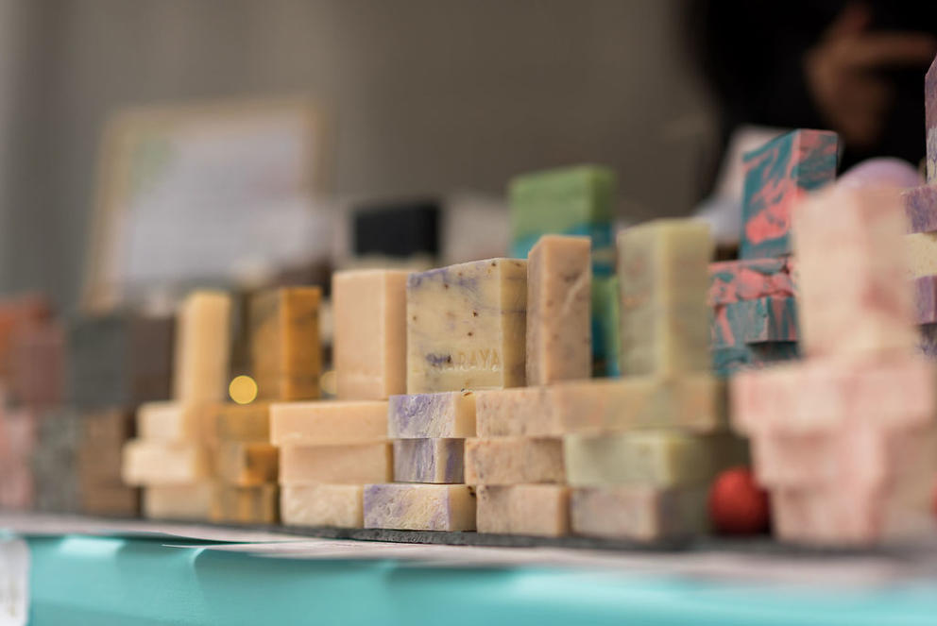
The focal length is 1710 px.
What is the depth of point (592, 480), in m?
0.905
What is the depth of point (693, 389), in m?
0.866
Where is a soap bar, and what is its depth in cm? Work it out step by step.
Pixel: (648, 459)
Endpoints: (565, 461), (744, 455)
Span in the image = sqrt((744 - 565)^2 + (461 - 455)^2) = 179 px
Physical span ≈ 9.2 cm
Distance = focal length * physical span / span in the image = 1710 * 9.2 / 179 = 87.9 cm
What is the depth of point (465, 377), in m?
1.008
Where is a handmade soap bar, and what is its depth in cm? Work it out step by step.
Pixel: (854, 273)
Endpoints: (846, 188), (858, 356)
Span in the image = sqrt((858 - 846)^2 + (356 - 188)^2) = 168 px
Physical span ≈ 8.1 cm
Distance = focal length * physical span / span in the image = 1710 * 8.1 / 168 = 82.4 cm
